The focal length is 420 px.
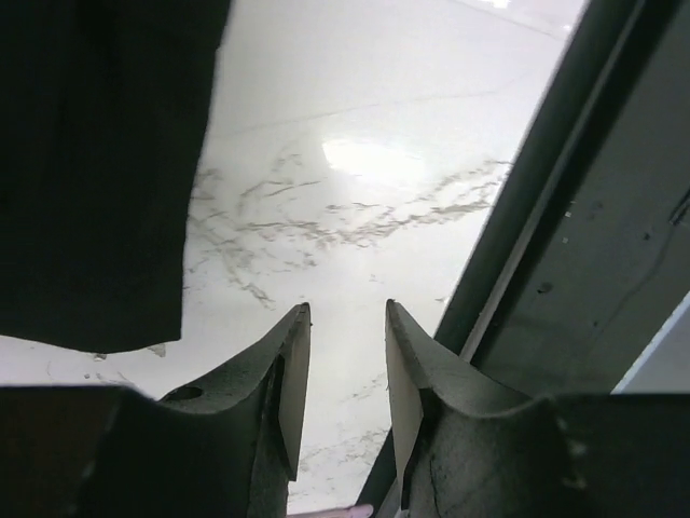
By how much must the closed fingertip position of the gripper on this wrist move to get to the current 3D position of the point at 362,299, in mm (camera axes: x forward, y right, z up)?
(60, 7, -1)

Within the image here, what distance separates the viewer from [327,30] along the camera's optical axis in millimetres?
144

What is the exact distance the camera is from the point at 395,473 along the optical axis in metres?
0.298

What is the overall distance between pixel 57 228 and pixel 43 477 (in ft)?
0.514

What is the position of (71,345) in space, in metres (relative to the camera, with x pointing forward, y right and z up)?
(0.181, -0.121, -0.037)

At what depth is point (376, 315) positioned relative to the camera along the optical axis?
0.217 m

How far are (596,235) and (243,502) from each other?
21.5cm

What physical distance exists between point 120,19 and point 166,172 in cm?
4.9

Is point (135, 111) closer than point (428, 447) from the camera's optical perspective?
No

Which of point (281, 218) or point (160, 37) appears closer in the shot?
point (160, 37)

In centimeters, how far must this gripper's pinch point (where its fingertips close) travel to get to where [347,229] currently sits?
5.0

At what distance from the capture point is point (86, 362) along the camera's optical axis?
19.3 cm

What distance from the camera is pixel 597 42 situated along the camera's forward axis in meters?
0.168

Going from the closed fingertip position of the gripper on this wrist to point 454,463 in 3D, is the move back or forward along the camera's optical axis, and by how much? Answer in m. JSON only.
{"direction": "back", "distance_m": 0.093}

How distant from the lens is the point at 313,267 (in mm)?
193

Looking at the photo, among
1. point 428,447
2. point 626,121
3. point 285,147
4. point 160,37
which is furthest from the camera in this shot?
point 626,121

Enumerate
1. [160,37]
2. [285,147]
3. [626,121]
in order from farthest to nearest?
[626,121] → [285,147] → [160,37]

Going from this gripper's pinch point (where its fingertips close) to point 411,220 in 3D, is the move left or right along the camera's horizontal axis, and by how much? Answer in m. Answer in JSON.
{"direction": "right", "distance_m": 0.029}

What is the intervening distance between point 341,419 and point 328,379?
0.121 feet

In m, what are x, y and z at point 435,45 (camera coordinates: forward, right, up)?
(0.154, 0.031, 0.079)

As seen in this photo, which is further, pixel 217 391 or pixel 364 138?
pixel 364 138

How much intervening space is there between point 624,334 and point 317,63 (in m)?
0.246

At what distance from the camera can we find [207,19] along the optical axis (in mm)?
134

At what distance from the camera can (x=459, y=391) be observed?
0.243ft

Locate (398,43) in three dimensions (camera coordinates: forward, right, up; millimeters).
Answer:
(151, 17, 78)

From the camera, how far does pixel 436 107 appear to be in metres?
0.167

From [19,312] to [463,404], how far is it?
7.16 inches
